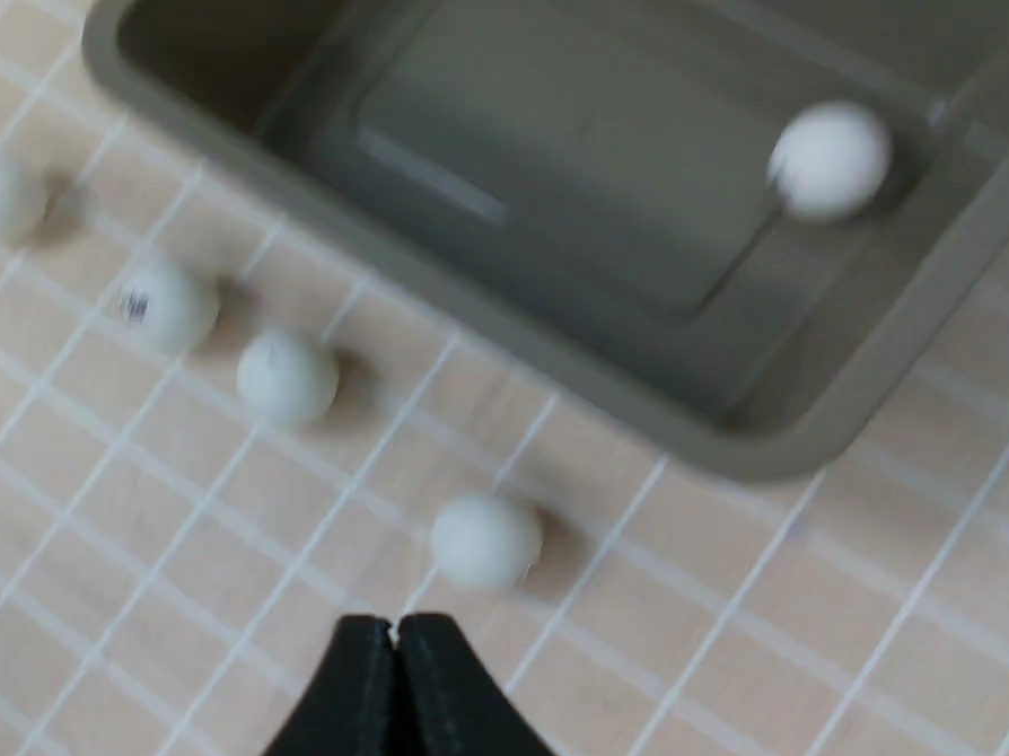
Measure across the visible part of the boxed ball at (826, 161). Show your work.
Real size ~ 4.0 cm
Edge pixels: (777, 139), (881, 187)
Apparent size = sqrt((881 - 777)**2 + (187 - 139)**2) = 115 px
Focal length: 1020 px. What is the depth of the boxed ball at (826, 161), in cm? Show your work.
Depth = focal length * real size / apparent size = 1020 * 4.0 / 115 = 35.5 cm
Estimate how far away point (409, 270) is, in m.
0.330
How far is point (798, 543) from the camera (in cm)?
37.0
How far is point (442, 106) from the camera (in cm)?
43.9
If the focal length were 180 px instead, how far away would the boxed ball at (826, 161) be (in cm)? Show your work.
Depth = focal length * real size / apparent size = 180 * 4.0 / 115 = 6.3 cm
